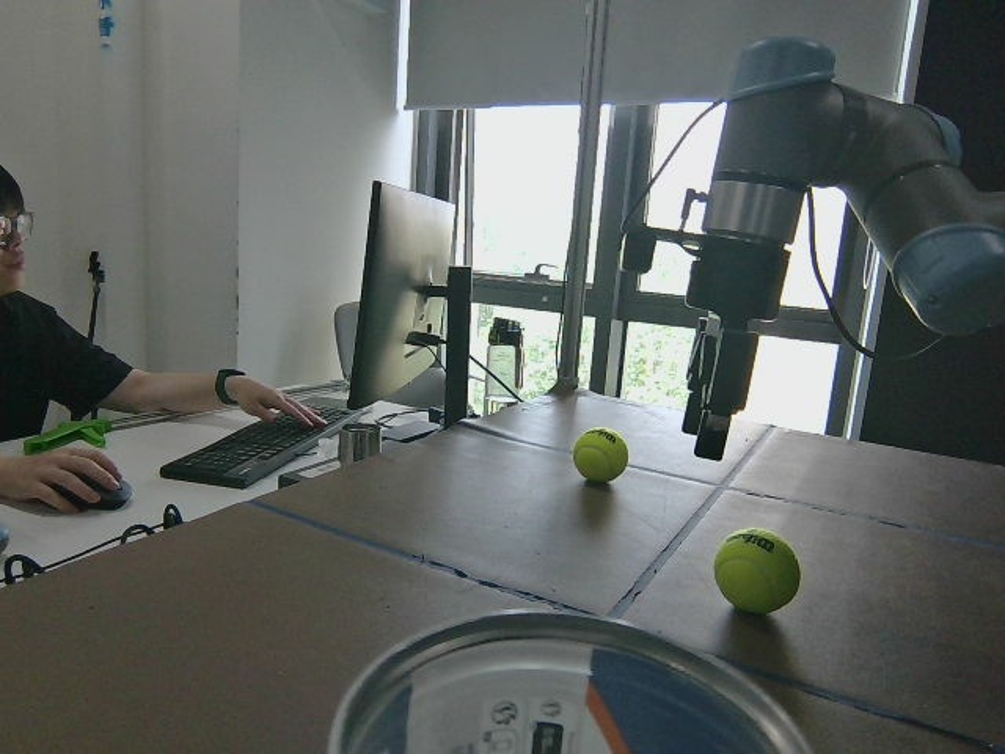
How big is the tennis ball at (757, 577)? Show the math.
Real span ≈ 6.6 cm
Edges: (757, 528), (757, 613)
Span in the image = 613 − 528 = 85 px
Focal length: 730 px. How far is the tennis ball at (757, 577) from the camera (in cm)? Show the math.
Depth = focal length × real span ÷ span in the image = 730 × 6.6 ÷ 85 = 56.7 cm
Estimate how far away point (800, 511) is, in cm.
84.2
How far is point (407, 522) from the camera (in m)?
0.730
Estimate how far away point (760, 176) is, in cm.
53.1
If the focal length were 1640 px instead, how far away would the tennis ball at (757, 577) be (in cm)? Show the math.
Depth = focal length × real span ÷ span in the image = 1640 × 6.6 ÷ 85 = 127.3 cm
